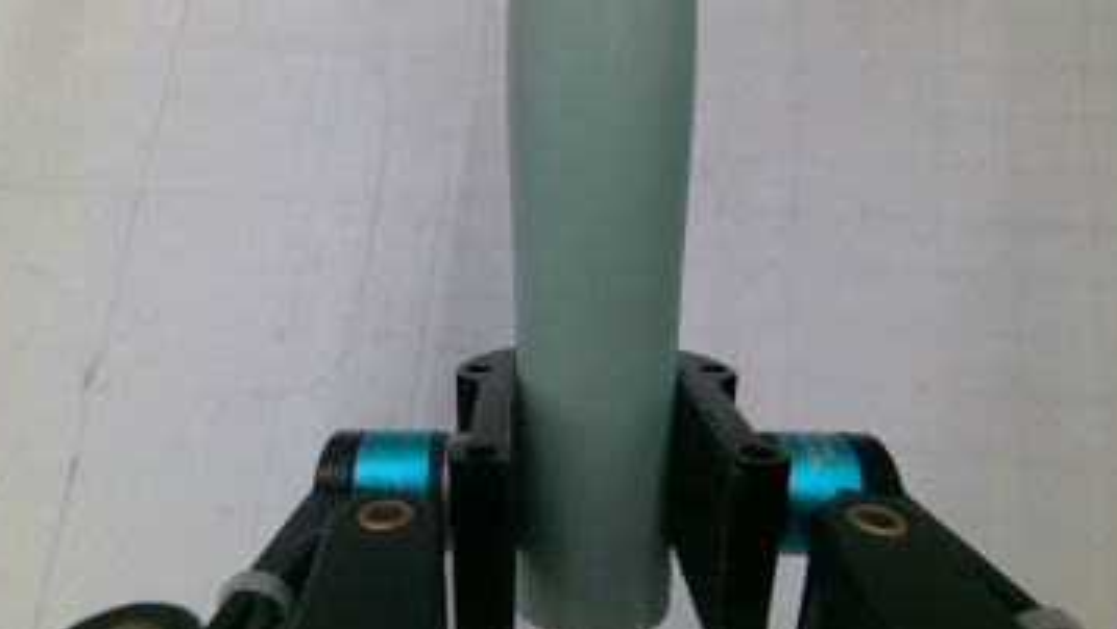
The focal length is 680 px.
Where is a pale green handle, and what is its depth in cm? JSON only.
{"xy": [602, 54], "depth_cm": 7.8}
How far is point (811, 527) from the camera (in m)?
0.073
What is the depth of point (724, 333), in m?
0.229
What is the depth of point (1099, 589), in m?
0.199
